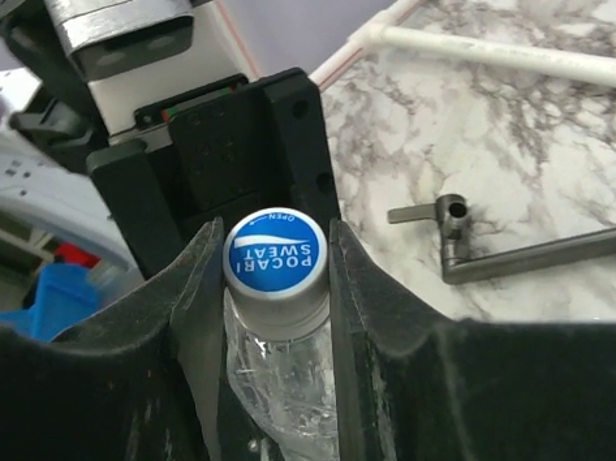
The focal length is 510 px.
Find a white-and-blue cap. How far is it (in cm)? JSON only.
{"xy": [275, 249], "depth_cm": 13.6}
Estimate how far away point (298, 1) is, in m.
0.74
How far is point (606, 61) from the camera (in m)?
0.45
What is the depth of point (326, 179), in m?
0.21
